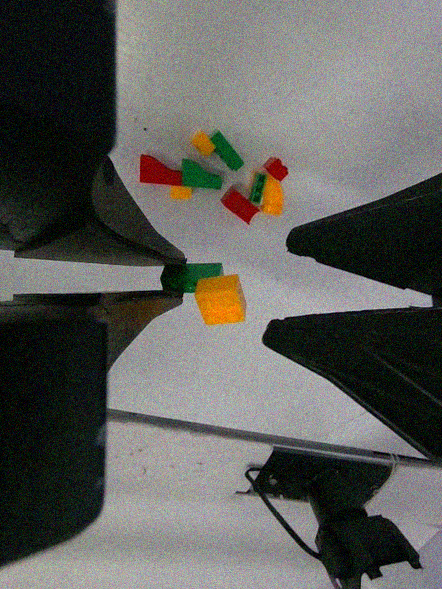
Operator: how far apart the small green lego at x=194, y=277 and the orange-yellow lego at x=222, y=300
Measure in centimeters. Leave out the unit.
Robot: 1.6
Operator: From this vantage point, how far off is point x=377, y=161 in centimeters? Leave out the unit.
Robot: 31.3
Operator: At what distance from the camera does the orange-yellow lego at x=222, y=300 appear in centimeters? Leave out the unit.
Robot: 13.2
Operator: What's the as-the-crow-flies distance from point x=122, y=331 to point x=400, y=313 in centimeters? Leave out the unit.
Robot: 8.3
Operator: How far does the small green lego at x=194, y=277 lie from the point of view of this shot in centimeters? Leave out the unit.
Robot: 14.1
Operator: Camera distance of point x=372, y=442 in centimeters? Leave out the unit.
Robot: 49.4
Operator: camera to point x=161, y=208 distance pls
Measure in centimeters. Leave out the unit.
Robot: 30.0
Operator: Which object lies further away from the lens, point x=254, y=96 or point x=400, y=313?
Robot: point x=254, y=96
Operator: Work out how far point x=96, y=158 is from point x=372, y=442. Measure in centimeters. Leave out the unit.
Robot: 55.3
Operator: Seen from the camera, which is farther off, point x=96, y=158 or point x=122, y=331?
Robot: point x=122, y=331
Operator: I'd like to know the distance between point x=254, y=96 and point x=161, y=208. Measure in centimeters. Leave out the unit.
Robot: 11.3
